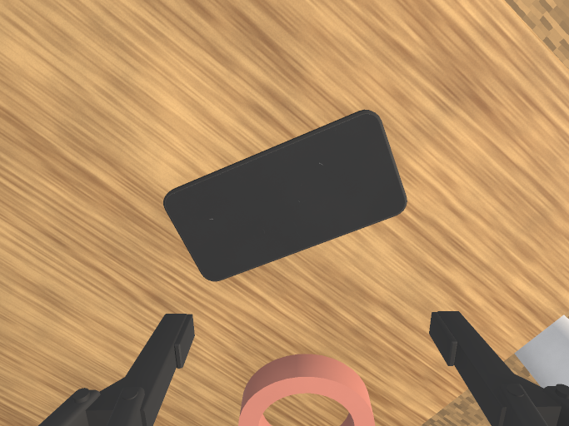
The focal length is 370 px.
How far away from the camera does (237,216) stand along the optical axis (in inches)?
9.80

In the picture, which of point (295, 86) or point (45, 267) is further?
point (45, 267)

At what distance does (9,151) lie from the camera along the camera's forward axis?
0.246 m

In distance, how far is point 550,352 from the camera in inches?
18.86

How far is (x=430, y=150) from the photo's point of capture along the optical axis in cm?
23.9

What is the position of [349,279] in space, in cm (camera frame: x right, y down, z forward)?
(4.8, 4.9, 27.3)

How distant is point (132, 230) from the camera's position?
26.3cm

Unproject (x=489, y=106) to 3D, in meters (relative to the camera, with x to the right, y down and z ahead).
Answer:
(0.126, -0.066, 0.228)

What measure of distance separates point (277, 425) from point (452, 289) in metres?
0.190

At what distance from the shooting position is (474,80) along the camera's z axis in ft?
0.733

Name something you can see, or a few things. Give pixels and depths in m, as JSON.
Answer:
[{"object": "phone", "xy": [289, 197], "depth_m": 0.243}]

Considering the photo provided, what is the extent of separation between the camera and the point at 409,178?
245 mm

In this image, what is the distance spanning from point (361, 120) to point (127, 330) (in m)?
0.236

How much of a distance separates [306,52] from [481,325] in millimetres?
237

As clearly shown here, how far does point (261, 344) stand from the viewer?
29.5 centimetres

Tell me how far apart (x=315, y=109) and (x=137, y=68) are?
11.1 centimetres

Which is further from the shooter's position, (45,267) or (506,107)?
(45,267)
